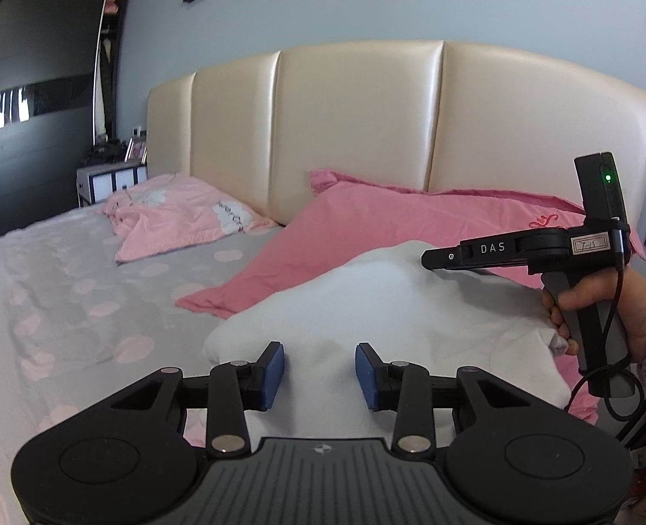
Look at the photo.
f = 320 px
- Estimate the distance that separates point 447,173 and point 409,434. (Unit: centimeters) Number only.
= 63.9
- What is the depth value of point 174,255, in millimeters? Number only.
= 700
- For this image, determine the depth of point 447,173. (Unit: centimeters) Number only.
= 61.0
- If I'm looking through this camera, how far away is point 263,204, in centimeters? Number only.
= 95.2
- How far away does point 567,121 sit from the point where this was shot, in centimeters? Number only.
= 42.1
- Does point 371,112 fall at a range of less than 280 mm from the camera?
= No.
